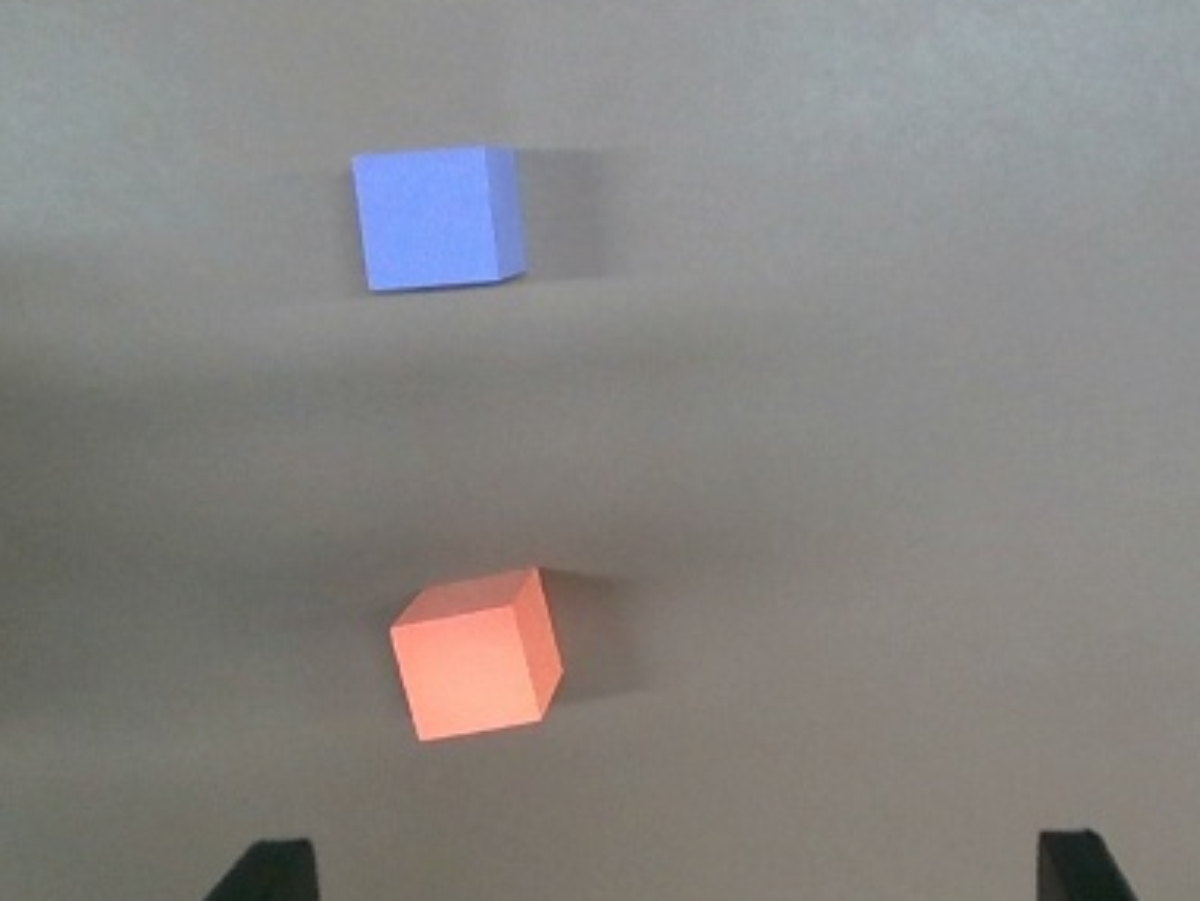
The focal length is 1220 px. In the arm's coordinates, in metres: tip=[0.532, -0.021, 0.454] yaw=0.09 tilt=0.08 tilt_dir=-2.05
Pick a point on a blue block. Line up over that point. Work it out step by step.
Blue block: at (442, 209)
Going straight down, the gripper lands at: (770, 363)
Error right in the picture ≈ -0.142 m
Error up in the picture ≈ 0.078 m
Picture right, in the arm's axes = (cos(yaw), sin(yaw)) = (cos(0.09), sin(0.09)) = (0.996, 0.090)
Picture up, in the arm's axes = (-sin(yaw), cos(yaw)) = (-0.090, 0.996)
Move = error right · picture right + error up · picture up = -0.142 · (0.996, 0.090) + 0.078 · (-0.090, 0.996) = (-0.148, 0.065) m
Target = tip + move = (0.532, -0.021) + (-0.148, 0.065) = (0.384, 0.044) m
Distance to move = √((-0.148)² + 0.065²) = 0.162 m
Lined up already (within 0.02 m)? 0.162 ≥ 0.02, so no
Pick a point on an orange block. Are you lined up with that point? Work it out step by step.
Orange block: at (477, 641)
Going straight down, the gripper lands at: (770, 363)
Error right in the picture ≈ -0.139 m
Error up in the picture ≈ -0.124 m
Picture right, in the arm's axes = (cos(yaw), sin(yaw)) = (cos(0.09), sin(0.09)) = (0.996, 0.090)
Picture up, in the arm's axes = (-sin(yaw), cos(yaw)) = (-0.090, 0.996)
Move = error right · picture right + error up · picture up = -0.139 · (0.996, 0.090) + (-0.124) · (-0.090, 0.996) = (-0.127, -0.136) m
Target = tip + move = (0.532, -0.021) + (-0.127, -0.136) = (0.405, -0.157) m
Distance to move = √((-0.127)² + (-0.136)²) = 0.186 m
Lined up (within 0.02 m)? 0.186 ≥ 0.02, so no
